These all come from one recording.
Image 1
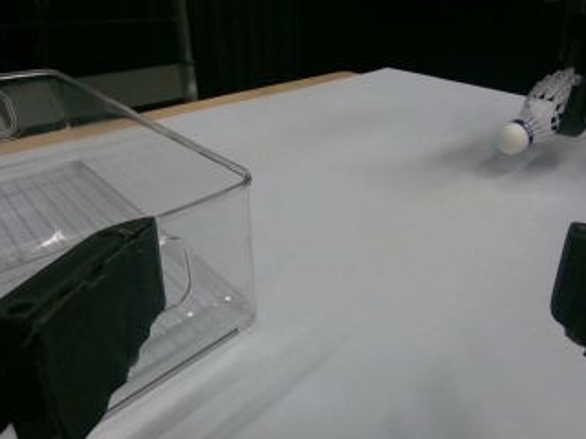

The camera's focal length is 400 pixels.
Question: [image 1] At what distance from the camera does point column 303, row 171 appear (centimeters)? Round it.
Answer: approx. 35 cm

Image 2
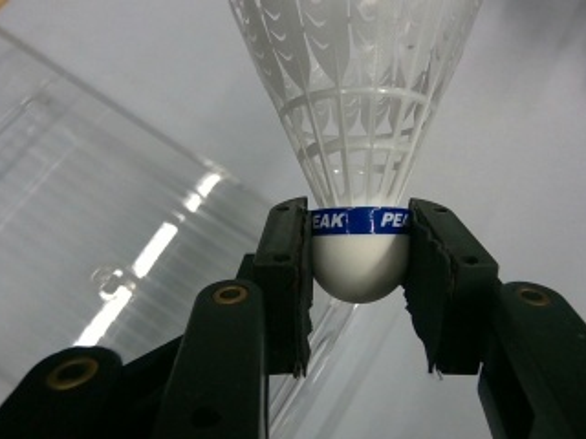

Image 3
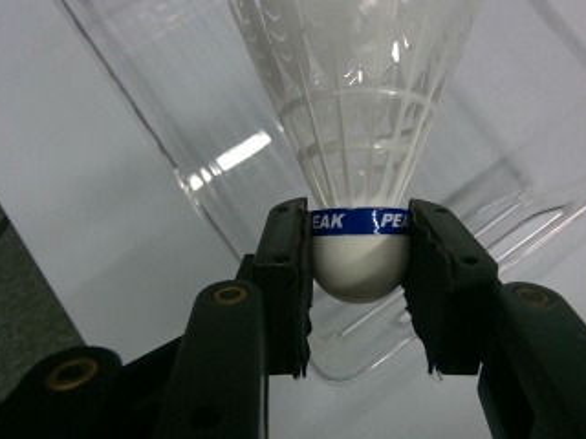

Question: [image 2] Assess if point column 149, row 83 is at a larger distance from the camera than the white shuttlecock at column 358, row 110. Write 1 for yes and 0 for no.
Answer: 1

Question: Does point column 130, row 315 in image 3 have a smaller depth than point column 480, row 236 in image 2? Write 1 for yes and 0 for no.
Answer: 1

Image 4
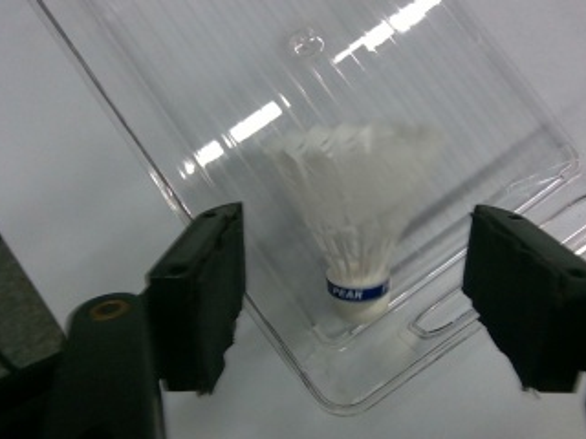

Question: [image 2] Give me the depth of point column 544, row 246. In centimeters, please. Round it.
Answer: approx. 27 cm

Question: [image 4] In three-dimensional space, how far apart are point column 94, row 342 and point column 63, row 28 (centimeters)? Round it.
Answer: approx. 19 cm

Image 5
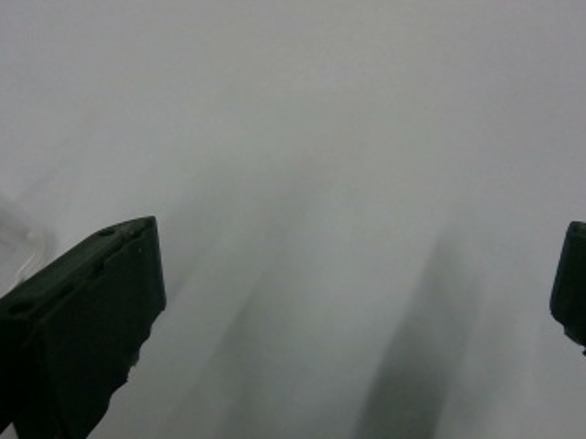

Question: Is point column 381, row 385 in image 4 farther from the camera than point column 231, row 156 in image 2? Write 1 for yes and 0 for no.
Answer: 0

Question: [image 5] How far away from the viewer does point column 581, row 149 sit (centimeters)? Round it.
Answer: approx. 16 cm

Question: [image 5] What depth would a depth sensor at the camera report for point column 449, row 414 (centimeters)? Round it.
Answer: approx. 12 cm

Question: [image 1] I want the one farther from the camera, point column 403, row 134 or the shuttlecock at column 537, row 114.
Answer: point column 403, row 134

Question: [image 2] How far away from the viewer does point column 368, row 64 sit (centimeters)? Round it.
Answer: approx. 8 cm

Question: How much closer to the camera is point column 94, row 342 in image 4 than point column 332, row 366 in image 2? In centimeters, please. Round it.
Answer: 18 cm

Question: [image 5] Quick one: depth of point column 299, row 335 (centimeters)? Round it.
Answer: approx. 12 cm

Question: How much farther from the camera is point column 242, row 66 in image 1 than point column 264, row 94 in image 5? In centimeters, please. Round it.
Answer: 169 cm

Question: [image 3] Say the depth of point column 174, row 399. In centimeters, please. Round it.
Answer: approx. 5 cm

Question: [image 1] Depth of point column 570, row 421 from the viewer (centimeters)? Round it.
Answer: approx. 15 cm

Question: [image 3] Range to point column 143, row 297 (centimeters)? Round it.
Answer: approx. 21 cm

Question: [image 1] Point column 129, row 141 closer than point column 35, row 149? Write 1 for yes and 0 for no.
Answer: 1

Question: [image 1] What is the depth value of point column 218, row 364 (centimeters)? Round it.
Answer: approx. 18 cm

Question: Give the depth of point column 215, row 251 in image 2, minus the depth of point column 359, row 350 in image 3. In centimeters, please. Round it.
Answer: 5 cm

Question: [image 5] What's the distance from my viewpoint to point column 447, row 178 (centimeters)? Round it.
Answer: approx. 15 cm

